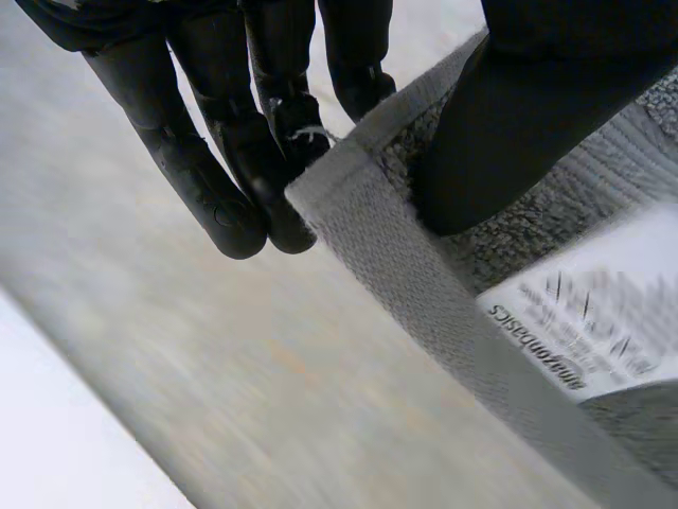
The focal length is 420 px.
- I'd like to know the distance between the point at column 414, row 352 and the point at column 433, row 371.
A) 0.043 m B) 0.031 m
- B)
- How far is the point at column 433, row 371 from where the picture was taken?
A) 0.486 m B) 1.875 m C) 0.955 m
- A)
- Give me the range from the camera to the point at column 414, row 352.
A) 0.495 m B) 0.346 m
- A)
